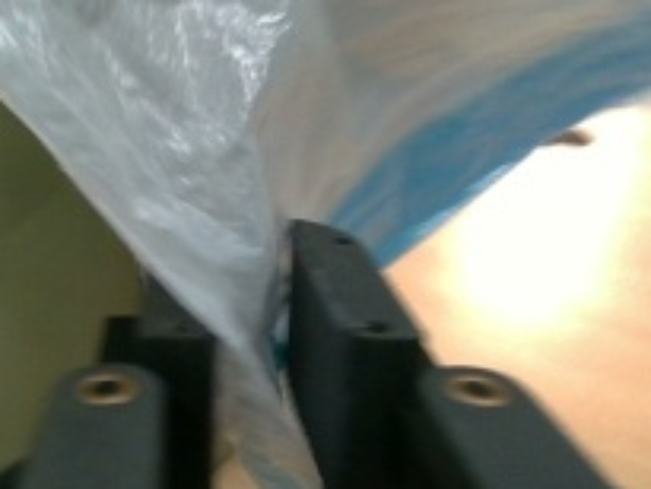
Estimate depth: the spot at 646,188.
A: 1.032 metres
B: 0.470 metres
B
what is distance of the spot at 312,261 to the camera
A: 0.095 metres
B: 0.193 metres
A
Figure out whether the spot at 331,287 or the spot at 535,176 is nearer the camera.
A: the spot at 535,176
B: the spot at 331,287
B
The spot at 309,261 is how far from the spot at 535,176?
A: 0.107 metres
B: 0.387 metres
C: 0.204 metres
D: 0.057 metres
B
